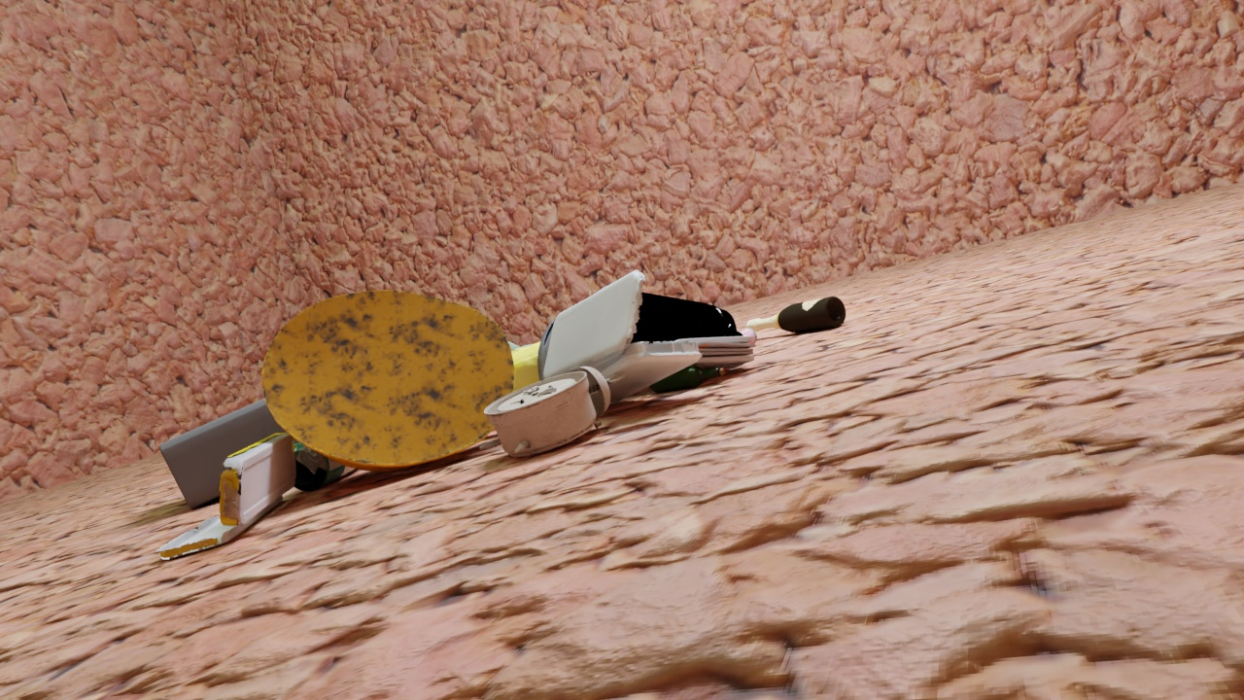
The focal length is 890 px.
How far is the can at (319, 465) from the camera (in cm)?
101.9
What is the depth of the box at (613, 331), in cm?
98.8
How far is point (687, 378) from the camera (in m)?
1.014
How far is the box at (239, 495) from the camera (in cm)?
86.3
